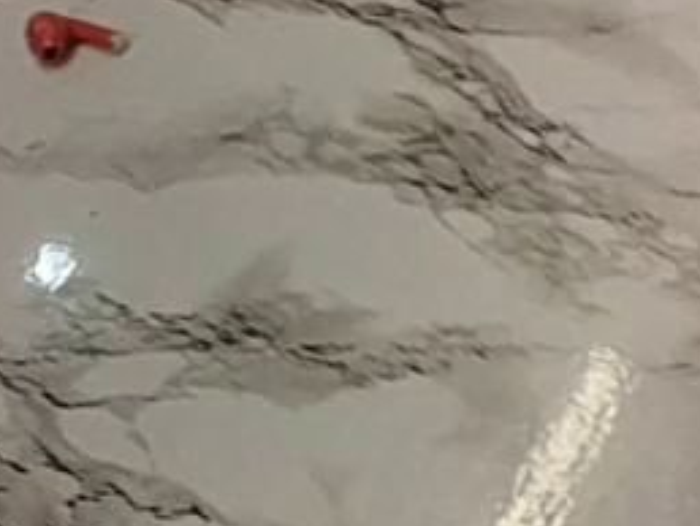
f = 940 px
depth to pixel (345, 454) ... 213 mm
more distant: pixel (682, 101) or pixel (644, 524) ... pixel (682, 101)
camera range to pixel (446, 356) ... 218 mm
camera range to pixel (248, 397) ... 223 mm
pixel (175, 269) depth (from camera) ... 240 mm
